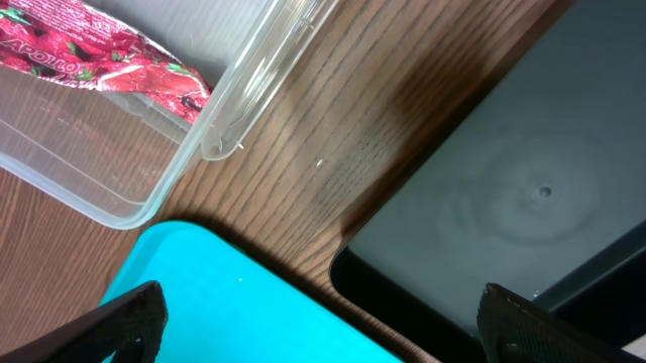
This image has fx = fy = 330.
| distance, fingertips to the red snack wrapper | 8 inches |
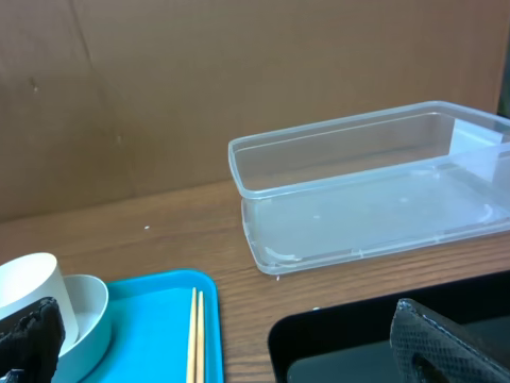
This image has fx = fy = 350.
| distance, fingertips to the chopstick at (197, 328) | 10 inches |
